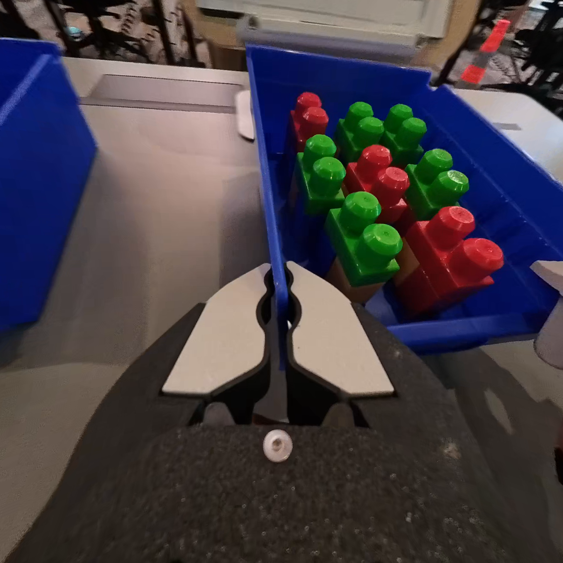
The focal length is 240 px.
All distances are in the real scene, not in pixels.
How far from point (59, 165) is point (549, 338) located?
43.4 cm

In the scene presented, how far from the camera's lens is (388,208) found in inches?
7.84

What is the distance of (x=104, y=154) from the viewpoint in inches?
12.65

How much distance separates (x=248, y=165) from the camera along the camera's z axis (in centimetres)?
33.8

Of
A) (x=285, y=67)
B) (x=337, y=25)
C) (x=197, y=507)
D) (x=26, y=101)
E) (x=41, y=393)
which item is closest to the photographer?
(x=197, y=507)

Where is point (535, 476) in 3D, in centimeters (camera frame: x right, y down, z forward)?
(18.9, 14.5, 17.6)

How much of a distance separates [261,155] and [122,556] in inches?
6.49

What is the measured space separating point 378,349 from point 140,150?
15.87 inches

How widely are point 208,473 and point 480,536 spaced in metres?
0.047

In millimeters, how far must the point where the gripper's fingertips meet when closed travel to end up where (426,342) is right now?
100

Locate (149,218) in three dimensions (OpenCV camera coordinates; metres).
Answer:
(-0.151, -0.072, 0.271)

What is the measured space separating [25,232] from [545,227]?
39.9cm

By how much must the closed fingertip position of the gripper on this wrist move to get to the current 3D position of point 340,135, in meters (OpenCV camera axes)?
(0.066, -0.149, 0.113)

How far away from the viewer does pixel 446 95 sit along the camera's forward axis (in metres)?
0.248

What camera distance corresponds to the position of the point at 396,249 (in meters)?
0.149

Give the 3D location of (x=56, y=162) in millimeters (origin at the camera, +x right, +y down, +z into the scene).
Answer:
(-222, -117, 233)

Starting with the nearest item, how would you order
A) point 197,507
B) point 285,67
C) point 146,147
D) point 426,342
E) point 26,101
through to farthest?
point 197,507 < point 426,342 < point 26,101 < point 285,67 < point 146,147

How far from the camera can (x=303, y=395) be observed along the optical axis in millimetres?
72

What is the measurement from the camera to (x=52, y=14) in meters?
0.791

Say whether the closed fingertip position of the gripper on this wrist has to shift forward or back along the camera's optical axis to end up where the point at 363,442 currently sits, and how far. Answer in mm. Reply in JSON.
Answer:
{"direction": "back", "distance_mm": 94}

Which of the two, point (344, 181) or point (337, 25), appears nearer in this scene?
point (344, 181)

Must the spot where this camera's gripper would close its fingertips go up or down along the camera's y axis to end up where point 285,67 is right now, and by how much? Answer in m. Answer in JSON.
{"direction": "up", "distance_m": 0.211}

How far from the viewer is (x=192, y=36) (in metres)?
1.852

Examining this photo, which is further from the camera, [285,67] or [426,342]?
[285,67]

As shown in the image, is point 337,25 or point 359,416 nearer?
point 359,416

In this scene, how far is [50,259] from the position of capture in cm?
21.8

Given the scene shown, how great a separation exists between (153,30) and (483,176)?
311.1 cm
